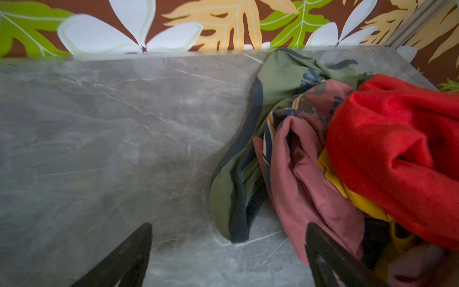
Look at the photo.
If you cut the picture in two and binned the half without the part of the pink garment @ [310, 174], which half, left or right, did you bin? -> Left.
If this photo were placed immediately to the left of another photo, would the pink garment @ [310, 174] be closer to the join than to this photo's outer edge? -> Yes.
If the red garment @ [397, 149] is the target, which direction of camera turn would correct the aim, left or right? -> Right.
